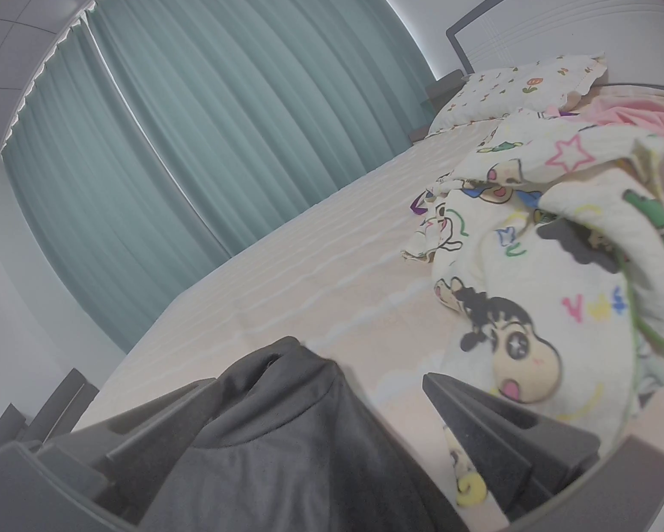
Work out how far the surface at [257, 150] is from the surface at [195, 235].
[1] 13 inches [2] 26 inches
2
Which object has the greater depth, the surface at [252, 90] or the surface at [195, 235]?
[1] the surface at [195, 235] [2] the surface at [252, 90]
1
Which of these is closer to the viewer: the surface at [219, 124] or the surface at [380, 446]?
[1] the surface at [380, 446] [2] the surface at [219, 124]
1
